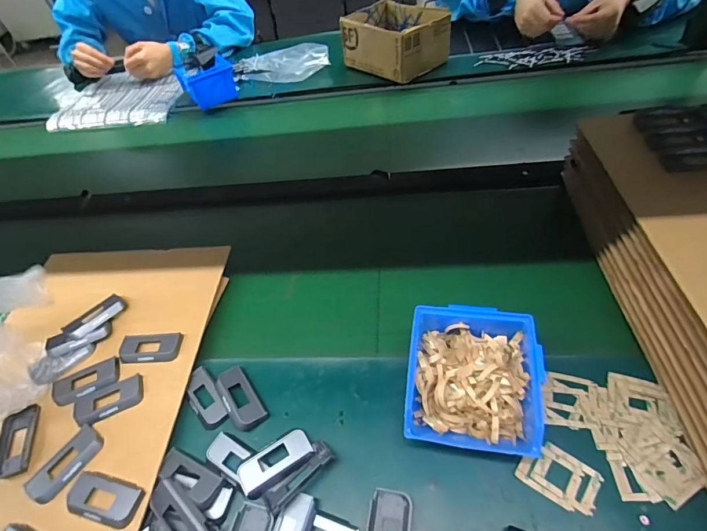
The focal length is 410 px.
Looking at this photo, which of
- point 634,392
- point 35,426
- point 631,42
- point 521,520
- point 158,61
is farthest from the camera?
point 158,61

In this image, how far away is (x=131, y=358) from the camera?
498 millimetres

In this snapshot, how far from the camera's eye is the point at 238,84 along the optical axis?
3.272ft

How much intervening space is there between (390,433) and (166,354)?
28.0 centimetres

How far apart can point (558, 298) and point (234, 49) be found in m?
1.06

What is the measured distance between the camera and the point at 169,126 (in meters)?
0.94

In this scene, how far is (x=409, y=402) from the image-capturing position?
0.38m

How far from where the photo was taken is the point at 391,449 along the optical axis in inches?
16.32

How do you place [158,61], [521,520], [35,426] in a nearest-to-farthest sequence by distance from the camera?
[521,520] < [35,426] < [158,61]

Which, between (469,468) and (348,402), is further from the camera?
(348,402)

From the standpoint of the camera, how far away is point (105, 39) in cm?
127.3

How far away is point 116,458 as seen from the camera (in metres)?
0.43

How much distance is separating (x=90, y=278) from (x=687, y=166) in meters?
0.79

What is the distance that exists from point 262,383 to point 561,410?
1.064 ft

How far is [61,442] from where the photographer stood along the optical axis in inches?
17.46

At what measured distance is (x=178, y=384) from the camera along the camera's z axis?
474mm

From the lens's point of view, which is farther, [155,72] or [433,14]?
[155,72]

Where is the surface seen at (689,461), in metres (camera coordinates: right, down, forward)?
(0.302, 0.176, 0.368)

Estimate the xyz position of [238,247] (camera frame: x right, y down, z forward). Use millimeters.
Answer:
(-231, -35, 820)

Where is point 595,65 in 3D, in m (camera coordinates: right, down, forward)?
(0.507, -0.420, 0.858)

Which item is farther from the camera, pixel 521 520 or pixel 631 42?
pixel 631 42

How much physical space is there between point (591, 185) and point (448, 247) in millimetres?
219

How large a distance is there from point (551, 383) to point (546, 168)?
13.79 inches
